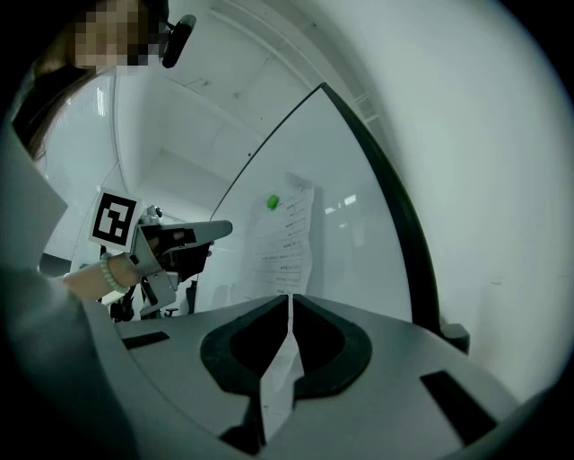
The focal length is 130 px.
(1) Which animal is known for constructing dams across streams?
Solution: The beaver.
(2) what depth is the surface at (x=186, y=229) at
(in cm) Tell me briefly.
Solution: The surface at (x=186, y=229) is at a depth of 16.0 cm.
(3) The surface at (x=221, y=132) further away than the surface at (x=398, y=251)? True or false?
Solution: True.
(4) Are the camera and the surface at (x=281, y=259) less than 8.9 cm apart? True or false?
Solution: False.
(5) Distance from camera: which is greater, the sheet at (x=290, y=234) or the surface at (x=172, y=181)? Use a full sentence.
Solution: Of the sheet at (x=290, y=234) and the surface at (x=172, y=181), the one with the larger depth is the surface at (x=172, y=181).
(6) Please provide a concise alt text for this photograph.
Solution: A wide-angle view from a gripper facing a whiteboard, with a person holding another device at the left.
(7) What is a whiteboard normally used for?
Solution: A whiteboard is normally used for writing or drawing with erasable markers.
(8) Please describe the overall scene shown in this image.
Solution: The photograph presents a fisheye view of a pale indoor space, with dark gripper jaws in the foreground. A whiteboard with a dark frame bears a paper with lines of writing and a small green object. At the left, a person wearing a beaded bracelet holds a device that carries a black-and-white square marker.
